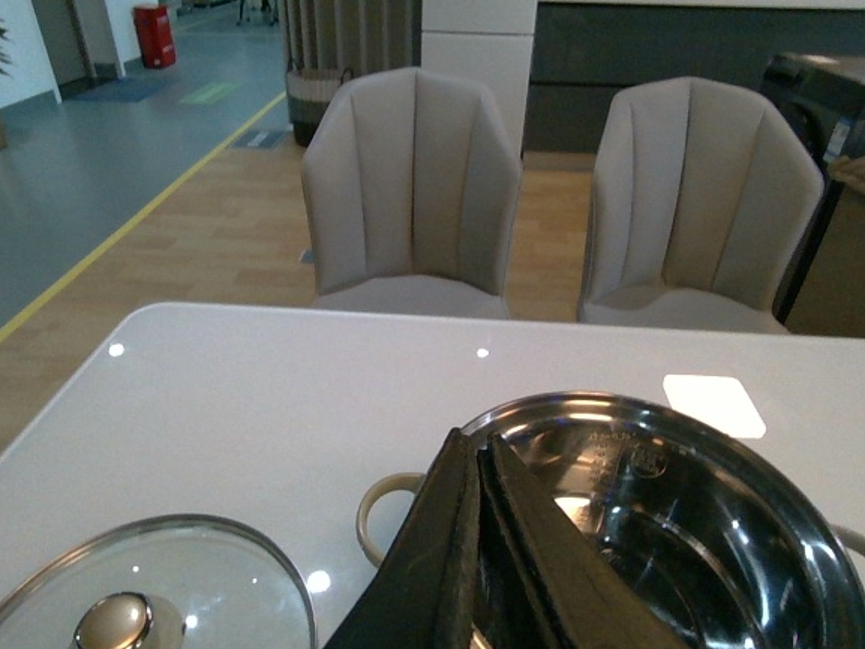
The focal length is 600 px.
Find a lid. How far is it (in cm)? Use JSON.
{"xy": [96, 615], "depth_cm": 36.1}
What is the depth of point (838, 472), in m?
0.572
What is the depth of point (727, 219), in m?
1.363
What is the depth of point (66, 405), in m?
0.646
